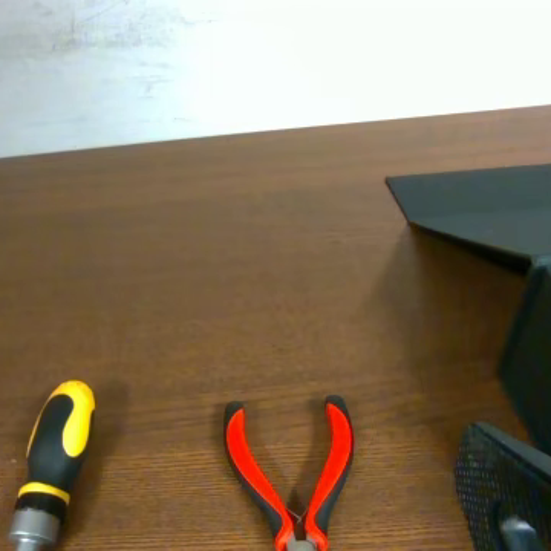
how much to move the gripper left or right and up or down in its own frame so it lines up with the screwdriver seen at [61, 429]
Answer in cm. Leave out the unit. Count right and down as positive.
[-8.2, 10.9]
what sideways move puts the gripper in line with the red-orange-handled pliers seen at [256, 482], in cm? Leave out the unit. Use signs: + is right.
1.6
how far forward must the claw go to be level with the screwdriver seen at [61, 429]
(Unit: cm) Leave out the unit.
12.2
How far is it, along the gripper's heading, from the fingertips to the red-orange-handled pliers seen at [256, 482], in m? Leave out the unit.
0.101
